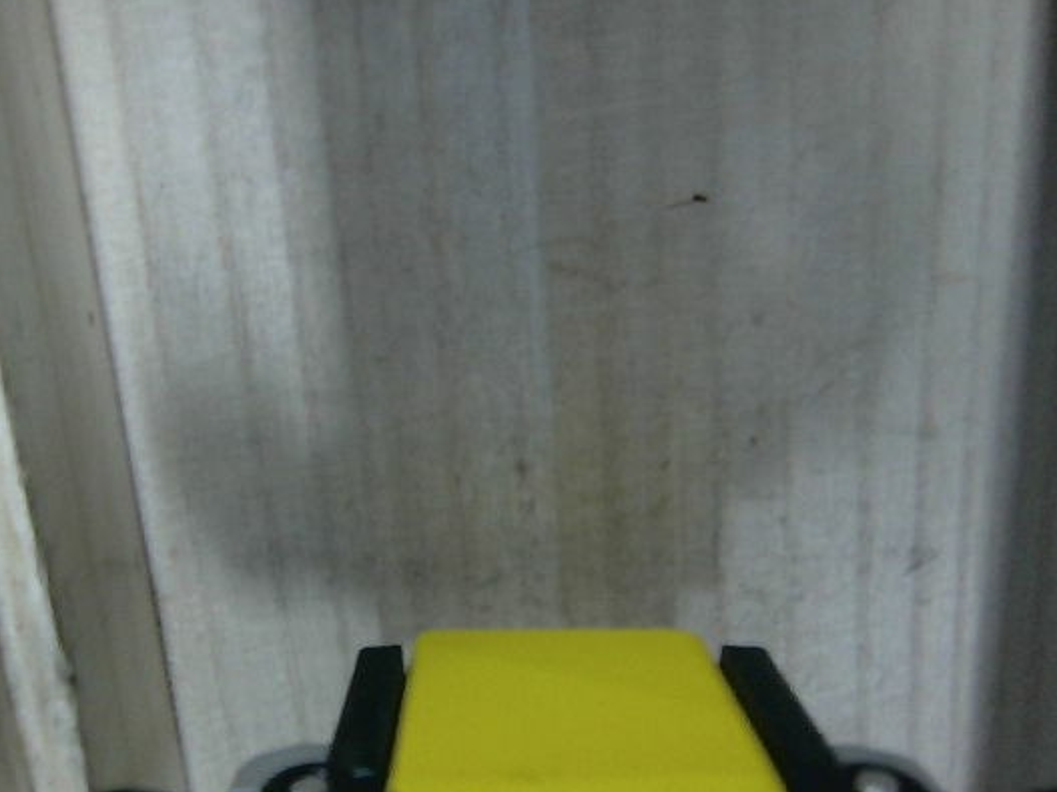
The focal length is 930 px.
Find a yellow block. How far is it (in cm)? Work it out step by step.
Pixel: (560, 752)
Edges: (396, 754), (765, 754)
Apparent size = 765 − 396 = 369 px
Physical size ≈ 4.7 cm
Depth = focal length × physical size ÷ apparent size = 930 × 4.7 ÷ 369 = 11.8 cm
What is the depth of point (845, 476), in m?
0.174
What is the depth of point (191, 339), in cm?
16.4
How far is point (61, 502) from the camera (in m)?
0.161
